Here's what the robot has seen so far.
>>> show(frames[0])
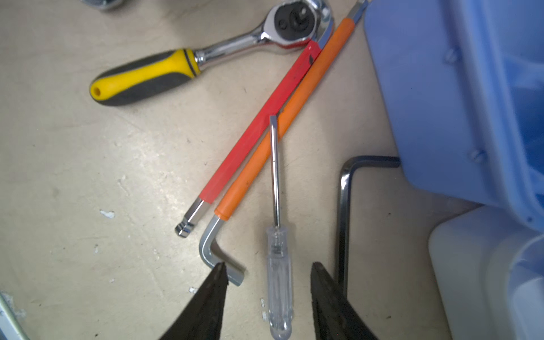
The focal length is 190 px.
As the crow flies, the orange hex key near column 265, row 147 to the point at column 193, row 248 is 84 mm.
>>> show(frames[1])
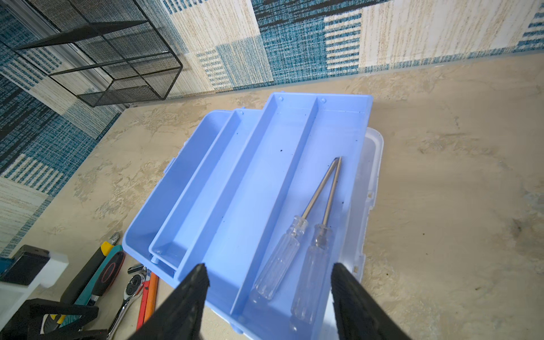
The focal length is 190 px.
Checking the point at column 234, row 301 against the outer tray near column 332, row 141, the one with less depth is the point at column 234, row 301.
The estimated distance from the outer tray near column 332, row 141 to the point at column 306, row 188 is 62 mm.
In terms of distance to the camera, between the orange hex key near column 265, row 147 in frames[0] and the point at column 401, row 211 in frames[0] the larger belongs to the point at column 401, row 211 in frames[0].
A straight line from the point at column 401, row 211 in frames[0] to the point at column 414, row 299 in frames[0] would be 68 mm long.
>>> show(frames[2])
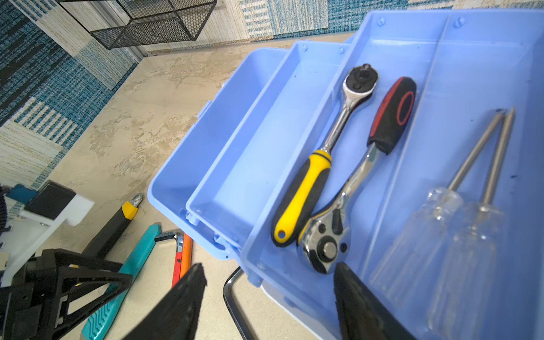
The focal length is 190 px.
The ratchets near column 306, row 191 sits 123 mm from the camera.
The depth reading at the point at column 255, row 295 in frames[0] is 141 mm.
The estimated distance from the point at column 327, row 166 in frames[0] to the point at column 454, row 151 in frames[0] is 70 mm.
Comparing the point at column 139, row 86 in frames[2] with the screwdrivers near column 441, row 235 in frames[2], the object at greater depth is the point at column 139, row 86 in frames[2].
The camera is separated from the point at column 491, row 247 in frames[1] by 211 mm.
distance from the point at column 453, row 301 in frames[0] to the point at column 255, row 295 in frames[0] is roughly 144 mm
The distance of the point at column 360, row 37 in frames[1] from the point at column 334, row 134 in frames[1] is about 301 mm.
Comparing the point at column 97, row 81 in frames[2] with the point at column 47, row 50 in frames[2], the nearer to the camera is the point at column 47, row 50 in frames[2].
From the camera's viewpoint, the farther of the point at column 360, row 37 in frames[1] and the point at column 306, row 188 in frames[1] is the point at column 360, row 37 in frames[1].
